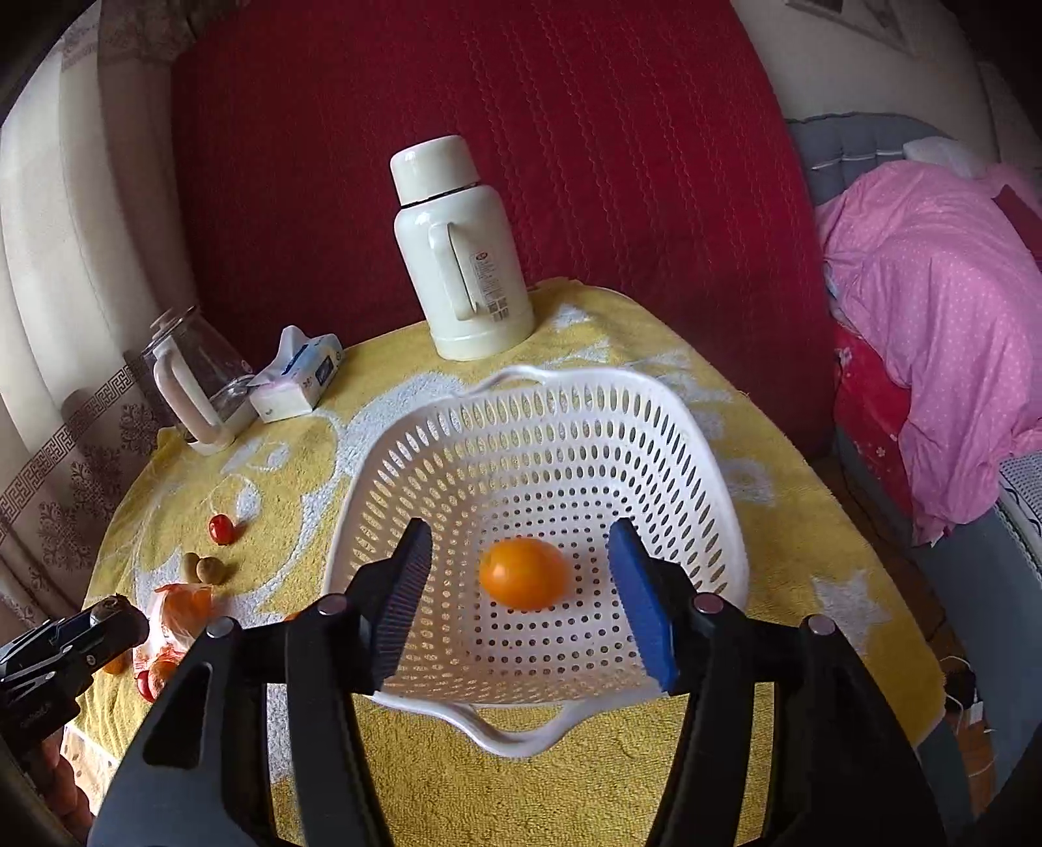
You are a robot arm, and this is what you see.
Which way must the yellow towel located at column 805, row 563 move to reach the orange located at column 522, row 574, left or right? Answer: left
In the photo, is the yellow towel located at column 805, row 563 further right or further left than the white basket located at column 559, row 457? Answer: right
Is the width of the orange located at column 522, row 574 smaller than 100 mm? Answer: yep
